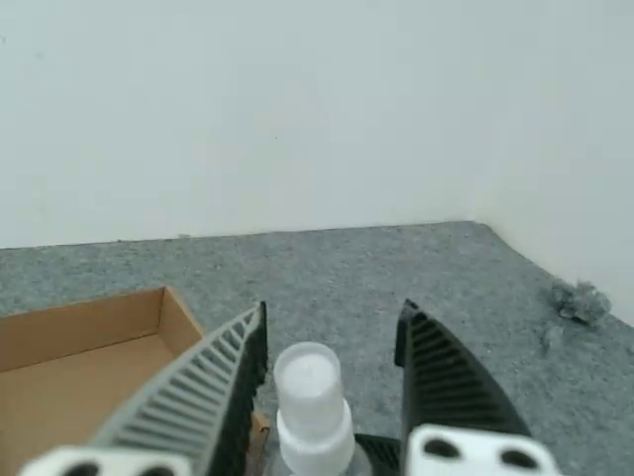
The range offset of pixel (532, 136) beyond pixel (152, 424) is 58.6 cm.
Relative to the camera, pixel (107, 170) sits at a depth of 45.0 cm.
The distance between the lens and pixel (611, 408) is 41.2 cm.
